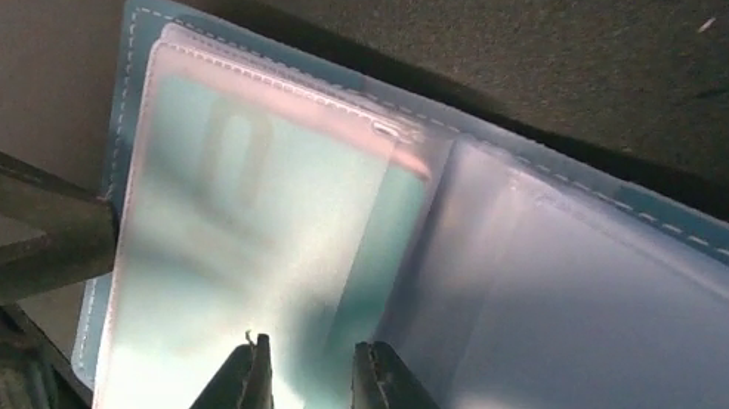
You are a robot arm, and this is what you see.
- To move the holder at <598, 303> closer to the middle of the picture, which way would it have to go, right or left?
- Left
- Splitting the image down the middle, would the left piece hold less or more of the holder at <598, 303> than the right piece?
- Less
